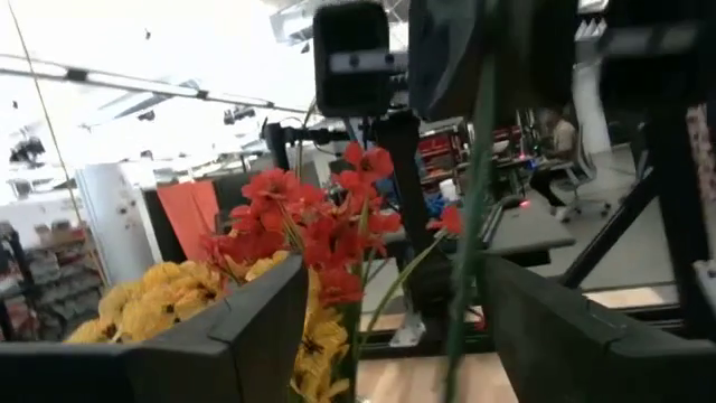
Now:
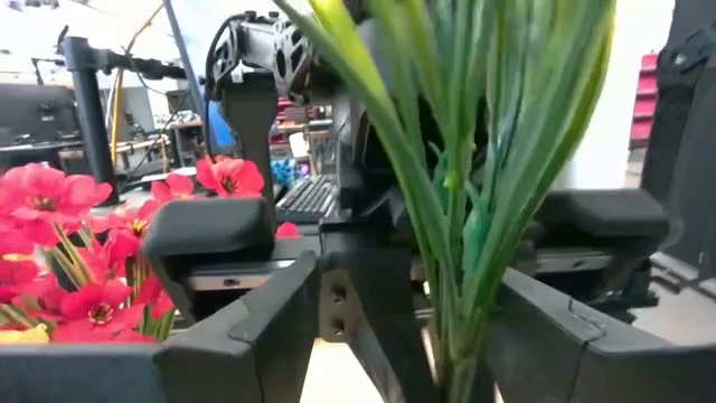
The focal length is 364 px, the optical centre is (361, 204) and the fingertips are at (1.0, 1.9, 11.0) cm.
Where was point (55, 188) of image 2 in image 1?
[279, 179]
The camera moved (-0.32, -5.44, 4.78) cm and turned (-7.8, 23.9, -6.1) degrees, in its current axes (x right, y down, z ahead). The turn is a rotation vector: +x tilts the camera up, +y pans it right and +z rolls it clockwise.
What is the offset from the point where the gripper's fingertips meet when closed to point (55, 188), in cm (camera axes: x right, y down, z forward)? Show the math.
Match in image 1: (279, 179)
Lens distortion: small
Without the rotation = (279, 179) rotated by (7.8, -23.9, 6.1) degrees = (94, 96)
Disparity in y = 96 − 188 = -92 px
Pixels from centre = 96 − 204 = -108 px
Depth = (focal length × move down − pixels from centre × move ahead) ÷ disparity = (364 × (-5.44) − (-108) × 4.78) ÷ (-92) = (-1980.16 − (-516.24)) ÷ (-92) = -1463.92 ÷ (-92) = 15.9 cm
Right of the camera ≈ -13.6 cm
Down from the camera ≈ -0.7 cm
Offset = (right, down, depth) − fingertips = (-13.6, -0.7, 15.9) − (1.0, 1.9, 11.0) = (-14.6, -2.6, 4.9) cm
Between the fingers? no
